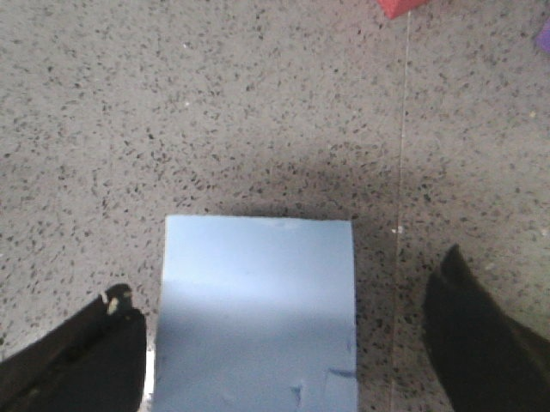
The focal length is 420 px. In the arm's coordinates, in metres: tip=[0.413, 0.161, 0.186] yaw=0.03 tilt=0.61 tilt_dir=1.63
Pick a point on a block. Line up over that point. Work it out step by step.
Block: at (259, 310)
Spot straight below the gripper: (283, 311)
Error right in the picture: about -0.007 m
Error up in the picture: about 0.000 m
Picture right, in the arm's axes = (cos(yaw), sin(yaw)) = (cos(0.03), sin(0.03)) = (1.000, 0.030)
Picture up, in the arm's axes = (-sin(yaw), cos(yaw)) = (-0.030, 1.000)
Move = error right * picture right + error up * picture up = -0.007 * (1.000, 0.030) + 0.000 * (-0.030, 1.000) = (-0.007, 0.000) m
Goal = tip + move = (0.413, 0.161) + (-0.007, 0.000) = (0.406, 0.161) m
Distance to move = sqrt((-0.007)^2 + 0.000^2) = 0.007 m
Lined up before the move (within 0.02 m)? 0.007 < 0.02, so yes
